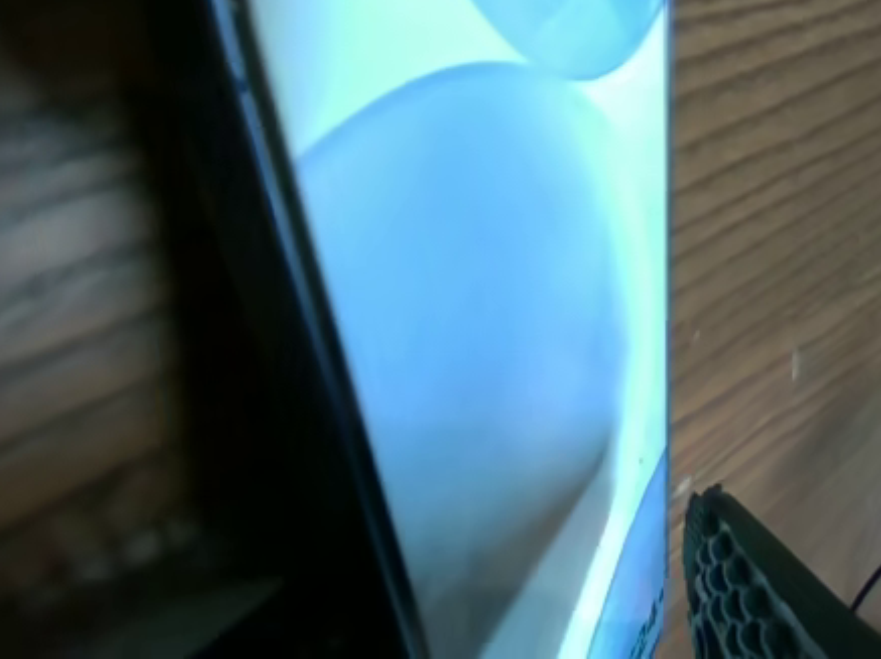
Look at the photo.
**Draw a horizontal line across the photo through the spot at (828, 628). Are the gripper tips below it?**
no

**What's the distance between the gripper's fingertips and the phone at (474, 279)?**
~0.044 m

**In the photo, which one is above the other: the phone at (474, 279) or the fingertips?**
the phone at (474, 279)

